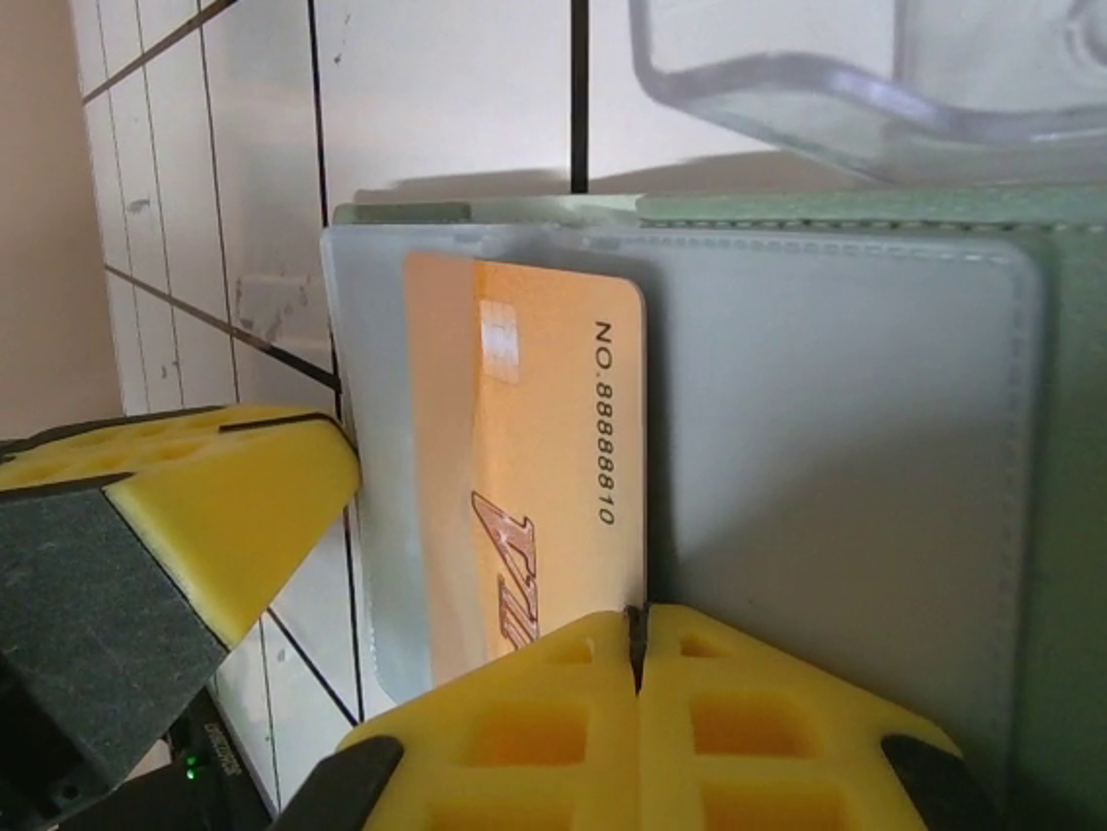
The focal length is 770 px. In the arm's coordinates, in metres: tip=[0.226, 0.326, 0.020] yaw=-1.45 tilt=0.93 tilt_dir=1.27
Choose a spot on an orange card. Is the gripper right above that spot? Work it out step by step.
Orange card: at (527, 357)
Where the gripper would land: (697, 630)
Gap right in the picture ≈ -0.016 m
Gap up in the picture ≈ 0.035 m
Picture right, in the arm's axes = (cos(yaw), sin(yaw)) = (cos(-1.45), sin(-1.45)) = (0.121, -0.993)
Picture up, in the arm's axes = (-sin(yaw), cos(yaw)) = (0.993, 0.121)
Move = gap right × picture right + gap up × picture up = -0.016 × (0.121, -0.993) + 0.035 × (0.993, 0.121) = (0.033, 0.020) m
New position = tip + move = (0.226, 0.326) + (0.033, 0.020) = (0.259, 0.346) m
Distance to move = √(0.033² + 0.020²) = 0.039 m
Lined up (within 0.02 m)? 0.039 ≥ 0.02, so no
